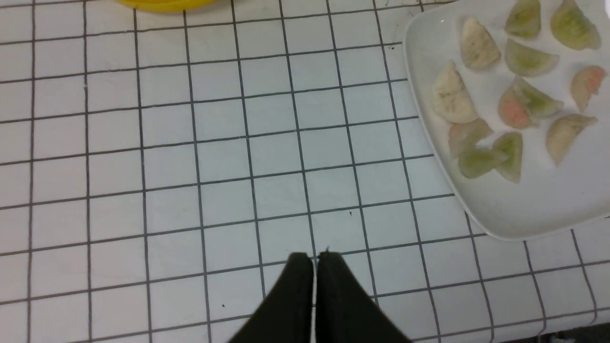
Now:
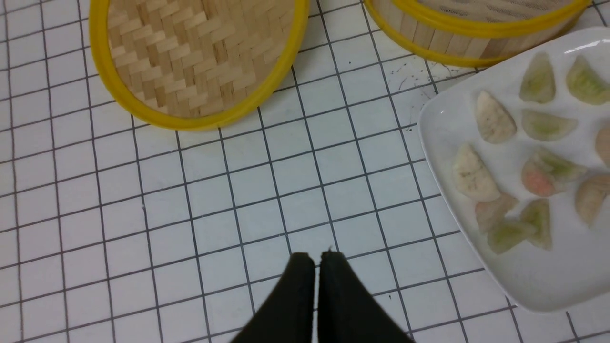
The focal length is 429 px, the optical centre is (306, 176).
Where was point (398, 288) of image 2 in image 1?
[360, 206]
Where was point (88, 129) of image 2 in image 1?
out of view
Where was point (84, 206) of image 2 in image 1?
[13, 76]
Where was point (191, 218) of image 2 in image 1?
[140, 106]
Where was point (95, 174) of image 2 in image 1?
[31, 44]
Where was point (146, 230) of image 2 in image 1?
[84, 113]
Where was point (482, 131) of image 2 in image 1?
[465, 57]
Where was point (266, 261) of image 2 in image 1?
[222, 164]
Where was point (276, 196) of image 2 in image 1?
[241, 96]
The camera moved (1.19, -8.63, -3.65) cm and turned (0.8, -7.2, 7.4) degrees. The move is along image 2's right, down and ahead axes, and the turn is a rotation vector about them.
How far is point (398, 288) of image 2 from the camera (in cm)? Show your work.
In image 1: (360, 206)
Lens distortion: small
Without the rotation = (360, 206) rotated by (-0.8, 7.2, -7.4) degrees = (420, 202)
Disparity in y = 202 - 288 = -86 px
Pixels from centre = 202 - 176 = 26 px
Depth = (focal length * move down - pixels from centre * move ahead) / disparity = (429 * (-8.63) - 26 * (-3.65)) / (-86) = (-3702.27 - (-94.9)) / (-86) = -3607.37 / (-86) = 41.9 cm
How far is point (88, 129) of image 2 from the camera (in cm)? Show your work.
In image 1: out of view, so can't triangulate
Depth by eye: about 49.2 cm
